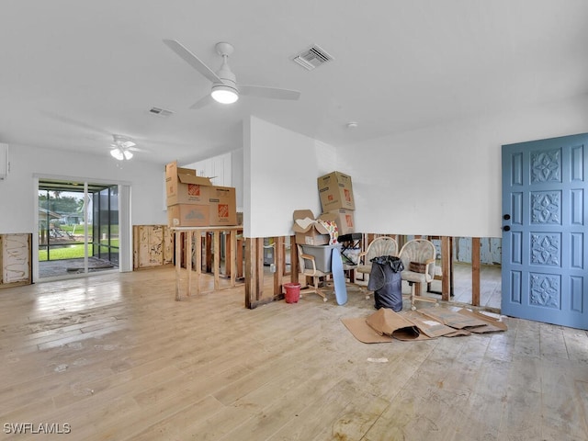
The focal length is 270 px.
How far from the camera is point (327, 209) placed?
4.86 metres

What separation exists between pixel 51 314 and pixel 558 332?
598 cm

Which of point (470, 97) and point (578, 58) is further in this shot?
point (470, 97)

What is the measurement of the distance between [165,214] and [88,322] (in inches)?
167

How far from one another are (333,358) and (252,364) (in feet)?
2.31

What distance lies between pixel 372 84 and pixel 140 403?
342 centimetres

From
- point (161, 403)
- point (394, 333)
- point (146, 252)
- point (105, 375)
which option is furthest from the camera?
point (146, 252)

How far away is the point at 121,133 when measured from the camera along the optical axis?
14.8 ft

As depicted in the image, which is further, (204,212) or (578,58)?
(204,212)

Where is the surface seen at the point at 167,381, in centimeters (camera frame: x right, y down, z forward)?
(-95, 121, 206)

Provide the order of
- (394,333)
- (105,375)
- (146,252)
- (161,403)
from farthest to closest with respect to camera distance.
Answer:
(146,252) > (394,333) > (105,375) > (161,403)

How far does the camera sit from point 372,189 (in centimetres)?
487

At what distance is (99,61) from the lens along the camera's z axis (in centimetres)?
249

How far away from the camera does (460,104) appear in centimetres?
341

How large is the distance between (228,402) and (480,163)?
13.4ft

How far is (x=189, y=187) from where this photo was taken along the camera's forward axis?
14.0ft

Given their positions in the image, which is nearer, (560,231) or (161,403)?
(161,403)

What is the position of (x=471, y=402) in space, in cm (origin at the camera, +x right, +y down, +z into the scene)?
(117, 120, 181)

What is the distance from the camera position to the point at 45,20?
78.1 inches

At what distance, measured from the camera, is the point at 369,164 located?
16.1 ft

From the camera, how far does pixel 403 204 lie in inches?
178

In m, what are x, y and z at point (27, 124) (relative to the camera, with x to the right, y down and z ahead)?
(-3.96, -1.43, 4.08)

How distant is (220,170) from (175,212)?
171 cm
